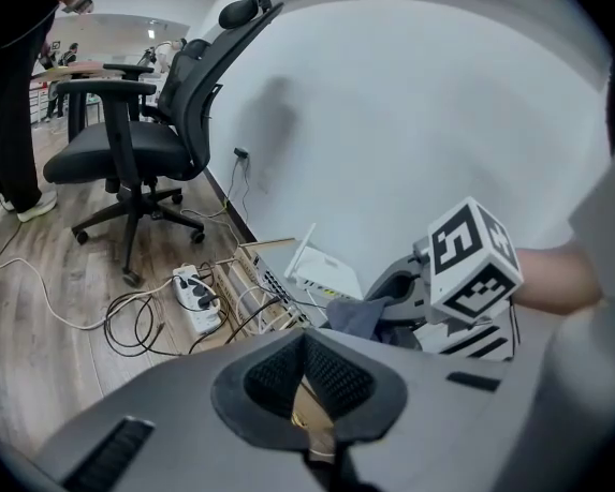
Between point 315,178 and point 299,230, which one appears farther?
point 299,230

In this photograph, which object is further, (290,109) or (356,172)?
(290,109)

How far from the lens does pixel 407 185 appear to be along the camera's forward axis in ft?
1.25

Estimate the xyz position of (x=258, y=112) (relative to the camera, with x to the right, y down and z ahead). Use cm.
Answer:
(-25.3, -70.4, 68.6)

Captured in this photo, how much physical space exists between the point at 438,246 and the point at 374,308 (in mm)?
115

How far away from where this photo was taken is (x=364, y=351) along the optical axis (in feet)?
0.24

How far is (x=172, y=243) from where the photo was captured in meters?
0.66

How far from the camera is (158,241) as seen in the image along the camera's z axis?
2.041 ft

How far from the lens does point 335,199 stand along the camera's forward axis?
52.6 centimetres

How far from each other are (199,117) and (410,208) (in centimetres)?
69.6

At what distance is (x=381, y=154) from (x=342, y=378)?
50.6 cm

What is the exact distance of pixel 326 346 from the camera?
8.1 centimetres

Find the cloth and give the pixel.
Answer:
(357, 315)

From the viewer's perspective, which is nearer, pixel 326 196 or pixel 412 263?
pixel 412 263

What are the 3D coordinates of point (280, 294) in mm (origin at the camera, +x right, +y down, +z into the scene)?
(-56, 102, 330)

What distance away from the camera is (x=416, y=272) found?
17.9 cm

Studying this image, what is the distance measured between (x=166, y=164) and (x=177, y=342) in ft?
1.93

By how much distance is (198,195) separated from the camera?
3.347 ft
